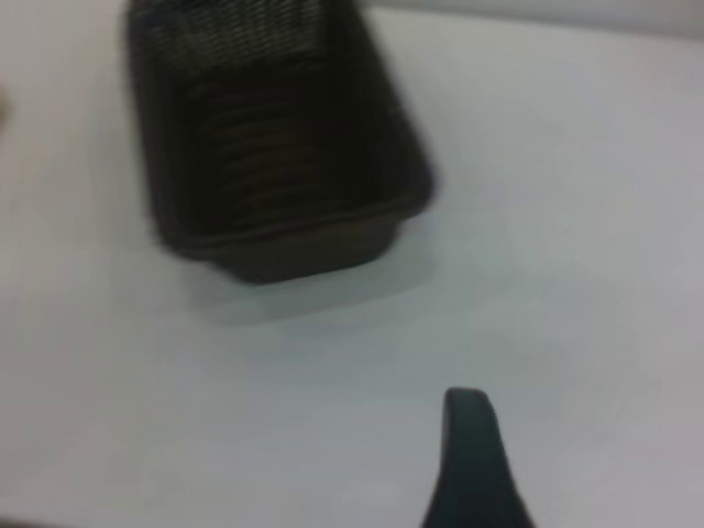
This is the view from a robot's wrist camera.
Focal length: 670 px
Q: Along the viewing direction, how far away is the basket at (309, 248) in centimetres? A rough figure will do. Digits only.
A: 46
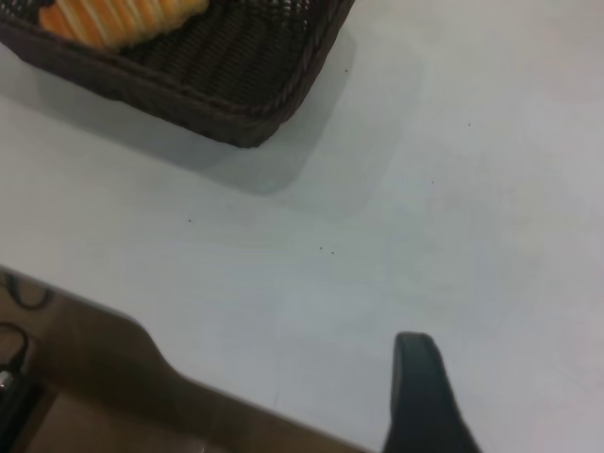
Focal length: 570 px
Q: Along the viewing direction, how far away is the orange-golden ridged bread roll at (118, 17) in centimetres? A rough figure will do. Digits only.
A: 47
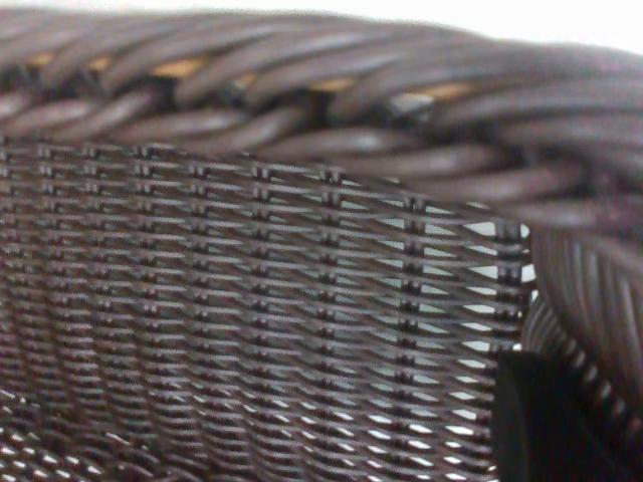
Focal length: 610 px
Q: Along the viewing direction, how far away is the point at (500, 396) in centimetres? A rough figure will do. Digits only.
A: 12
